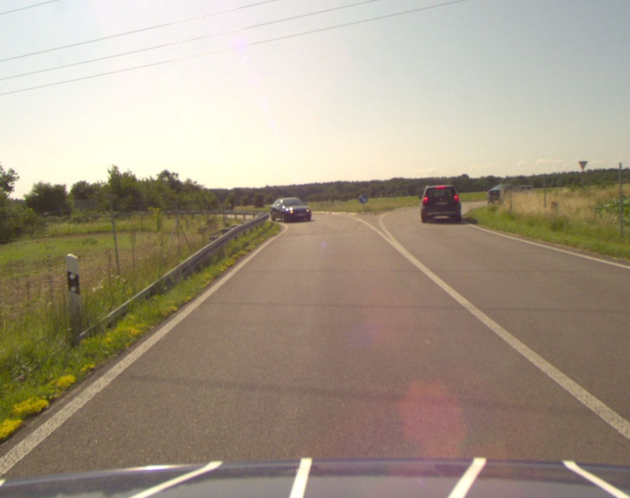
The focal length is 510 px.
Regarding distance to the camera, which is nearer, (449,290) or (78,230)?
(449,290)

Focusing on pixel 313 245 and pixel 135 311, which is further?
pixel 313 245

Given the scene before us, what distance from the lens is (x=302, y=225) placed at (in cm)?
2728

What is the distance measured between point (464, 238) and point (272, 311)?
11.2m

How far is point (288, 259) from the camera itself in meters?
13.4

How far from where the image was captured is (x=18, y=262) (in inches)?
973

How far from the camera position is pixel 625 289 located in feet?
27.6

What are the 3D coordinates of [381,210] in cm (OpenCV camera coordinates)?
(454, -271, 3481)

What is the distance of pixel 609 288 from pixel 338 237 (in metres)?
12.3

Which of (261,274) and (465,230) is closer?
(261,274)

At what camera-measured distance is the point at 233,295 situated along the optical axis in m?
9.05

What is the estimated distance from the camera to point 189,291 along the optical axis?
9128mm

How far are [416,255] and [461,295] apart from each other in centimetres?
516

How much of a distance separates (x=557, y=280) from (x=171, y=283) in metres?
6.83

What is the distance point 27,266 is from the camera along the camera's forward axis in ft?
76.1

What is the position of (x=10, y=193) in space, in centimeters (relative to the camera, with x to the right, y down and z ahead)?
(-2759, -507, 4589)

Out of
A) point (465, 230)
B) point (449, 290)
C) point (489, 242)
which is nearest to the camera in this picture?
point (449, 290)

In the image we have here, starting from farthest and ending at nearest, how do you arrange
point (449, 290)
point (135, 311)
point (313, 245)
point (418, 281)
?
point (313, 245), point (418, 281), point (449, 290), point (135, 311)

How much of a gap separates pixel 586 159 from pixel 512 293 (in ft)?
133

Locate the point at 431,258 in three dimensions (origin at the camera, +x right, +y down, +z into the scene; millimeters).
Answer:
(2870, 206, 12668)

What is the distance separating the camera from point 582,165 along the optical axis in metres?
42.9

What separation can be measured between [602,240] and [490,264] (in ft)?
13.7

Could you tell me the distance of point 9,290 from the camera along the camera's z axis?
55.9ft
